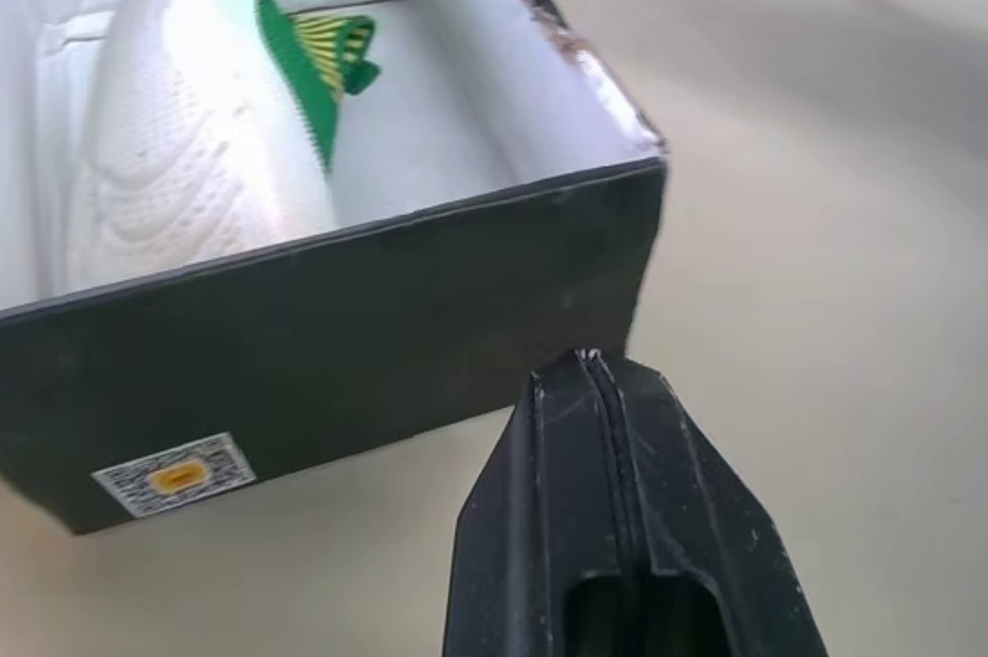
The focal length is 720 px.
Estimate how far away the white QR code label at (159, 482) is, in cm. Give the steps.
True size ≈ 2.5 cm
Edges: (114, 496), (242, 457)
Size in pixels = √((242 − 114)² + (496 − 457)²) = 134 px
Depth = focal length × true size ÷ size in pixels = 720 × 2.5 ÷ 134 = 13.4 cm
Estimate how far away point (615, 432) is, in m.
0.07
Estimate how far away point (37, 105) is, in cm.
20.4
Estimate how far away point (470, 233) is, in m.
0.12
